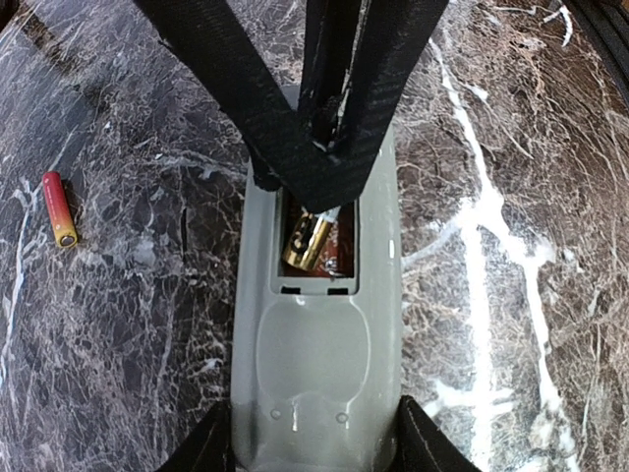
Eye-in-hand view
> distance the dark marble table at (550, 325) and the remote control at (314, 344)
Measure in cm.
8.6
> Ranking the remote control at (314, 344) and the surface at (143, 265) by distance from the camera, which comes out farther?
surface at (143, 265)
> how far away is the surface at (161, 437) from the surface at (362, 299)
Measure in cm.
8.8
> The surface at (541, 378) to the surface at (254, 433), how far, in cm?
9.7
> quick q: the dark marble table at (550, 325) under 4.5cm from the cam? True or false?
False.
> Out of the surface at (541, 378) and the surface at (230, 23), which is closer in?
surface at (230, 23)
